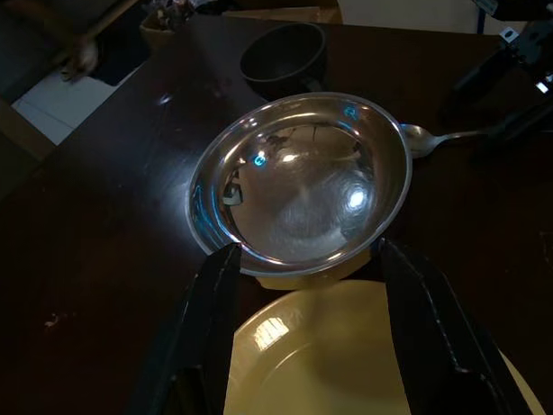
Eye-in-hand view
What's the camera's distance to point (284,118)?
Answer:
304 mm
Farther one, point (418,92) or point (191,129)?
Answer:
Point (191,129)
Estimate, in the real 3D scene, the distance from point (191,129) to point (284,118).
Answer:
184 mm
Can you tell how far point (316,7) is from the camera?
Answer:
1157 mm
